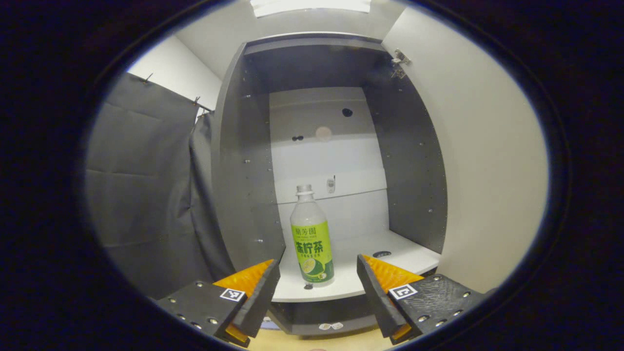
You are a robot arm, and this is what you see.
Operator: How far away from the viewer does the cabinet seen at (243, 170) sit, in cm? Reply in plain English.
Robot: Somewhere near 26.2 cm.
Operator: Tell me the distance from the viewpoint to pixel (210, 99). Answer in cm. Reply in plain English.
Robot: The camera is 163.7 cm from pixel (210, 99).
Operator: Relative to the camera, is pixel (364, 280) nearer than pixel (193, 226)? (Y/N)
Robot: Y
Operator: Compute the norm of the vector from the cabinet seen at (243, 170) to pixel (210, 99). Answer in cm. Reply in plain English.
Robot: Best guess: 231.5 cm.
Operator: what depth is pixel (414, 269) at
Answer in cm. Reply in plain English.
Robot: I'd estimate 20.5 cm.
Operator: Give me the range from the camera to pixel (256, 241). Answer in cm. Reply in plain English.
Robot: 25.4 cm from the camera.
